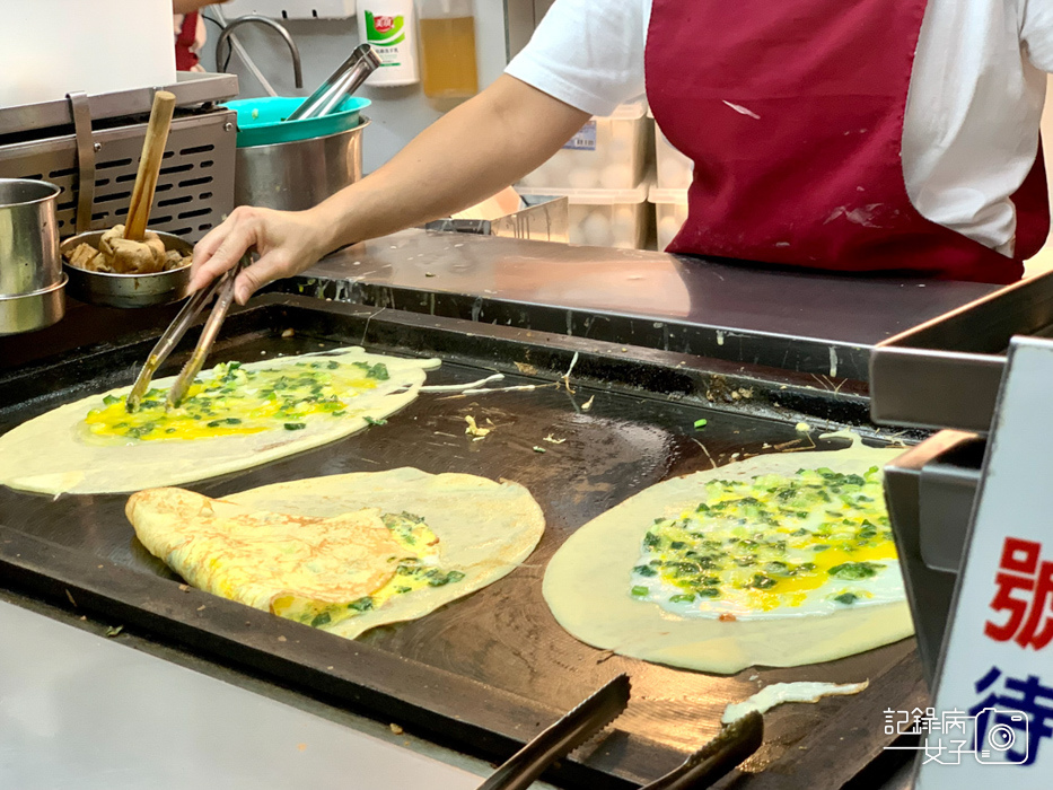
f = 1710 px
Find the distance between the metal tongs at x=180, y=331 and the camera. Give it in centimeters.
138cm
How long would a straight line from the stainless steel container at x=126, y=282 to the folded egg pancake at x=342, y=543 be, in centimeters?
36cm
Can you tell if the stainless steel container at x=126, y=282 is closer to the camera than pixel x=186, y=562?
nope
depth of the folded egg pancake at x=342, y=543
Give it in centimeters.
114cm
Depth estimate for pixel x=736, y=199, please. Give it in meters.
1.45m
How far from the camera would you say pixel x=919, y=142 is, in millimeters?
1377mm
